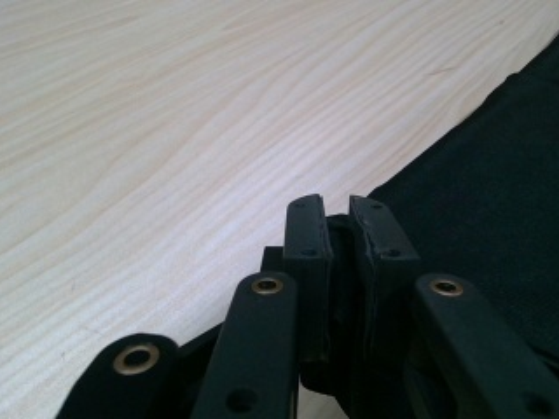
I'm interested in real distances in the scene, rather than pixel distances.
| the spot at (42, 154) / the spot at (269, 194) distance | 12.2 cm |
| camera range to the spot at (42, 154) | 20.6 cm |
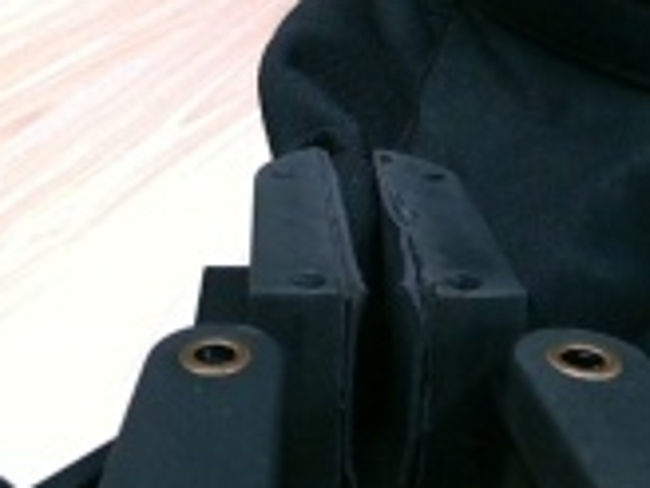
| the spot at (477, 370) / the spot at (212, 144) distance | 29.7 cm |
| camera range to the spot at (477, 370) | 8.3 cm |
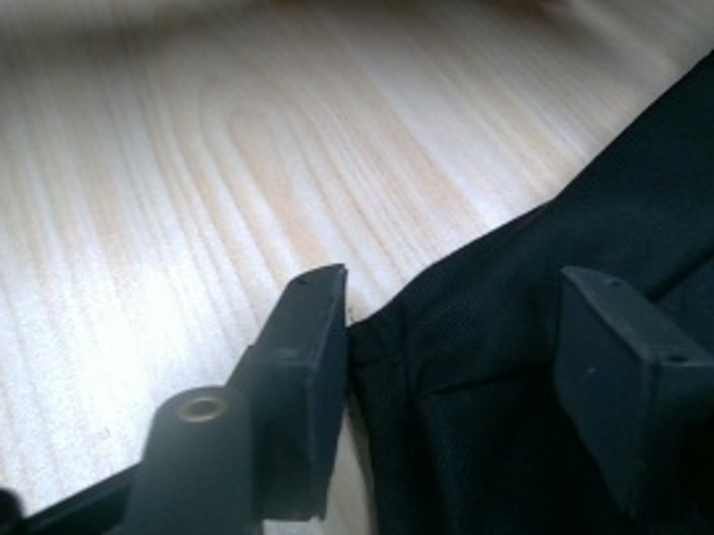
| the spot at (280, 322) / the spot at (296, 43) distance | 10.8 cm |
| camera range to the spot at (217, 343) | 11.5 cm |
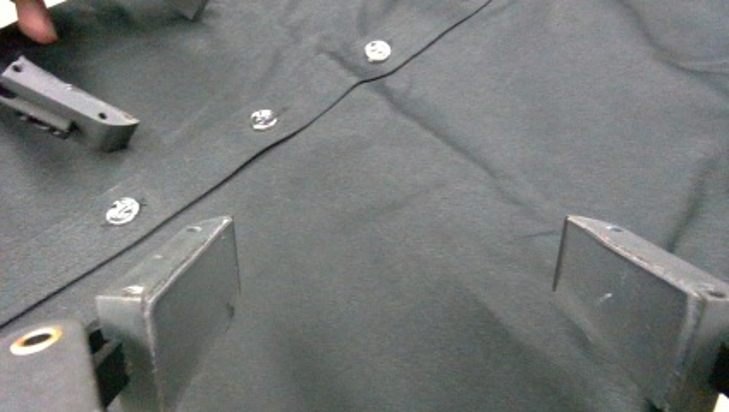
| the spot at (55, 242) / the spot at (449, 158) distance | 14.8 cm |
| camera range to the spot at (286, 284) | 12.2 cm |
